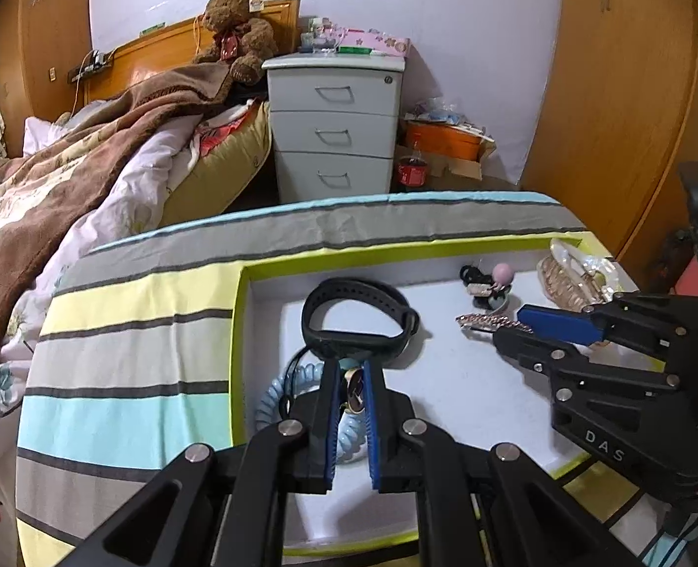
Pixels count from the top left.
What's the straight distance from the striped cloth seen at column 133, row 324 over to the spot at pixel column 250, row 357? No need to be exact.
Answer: About 10 centimetres.
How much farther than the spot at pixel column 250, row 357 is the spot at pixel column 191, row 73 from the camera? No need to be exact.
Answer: About 55 centimetres.
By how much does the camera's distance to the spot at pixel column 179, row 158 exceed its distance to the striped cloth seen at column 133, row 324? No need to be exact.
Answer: About 41 centimetres.
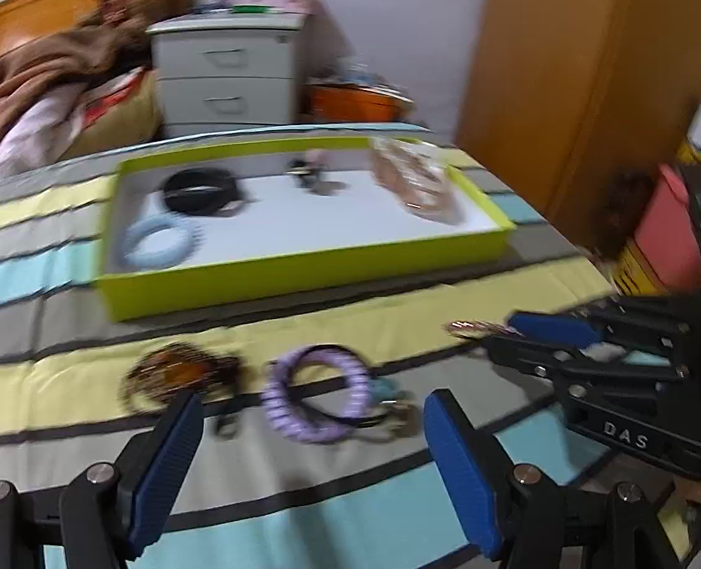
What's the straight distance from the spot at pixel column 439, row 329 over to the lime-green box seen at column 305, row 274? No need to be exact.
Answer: About 9 centimetres.
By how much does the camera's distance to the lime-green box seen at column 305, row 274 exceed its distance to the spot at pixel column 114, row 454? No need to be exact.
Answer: About 8 centimetres.
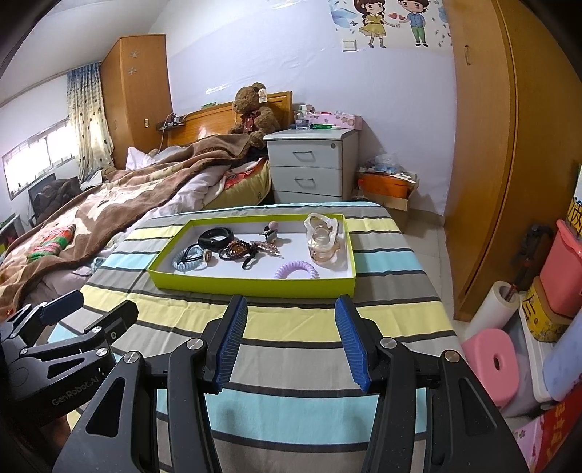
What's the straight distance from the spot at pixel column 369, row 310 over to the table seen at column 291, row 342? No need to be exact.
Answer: About 9 centimetres.
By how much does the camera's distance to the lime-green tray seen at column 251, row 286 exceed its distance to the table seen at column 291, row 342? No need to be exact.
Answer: About 4 centimetres.
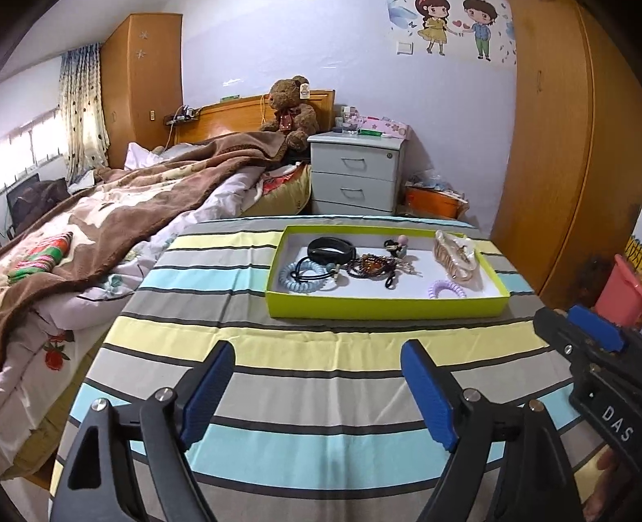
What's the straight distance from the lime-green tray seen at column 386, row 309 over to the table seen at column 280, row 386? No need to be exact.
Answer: About 12 centimetres.
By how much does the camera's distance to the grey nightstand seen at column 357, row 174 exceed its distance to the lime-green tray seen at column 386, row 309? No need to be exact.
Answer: About 79 centimetres.
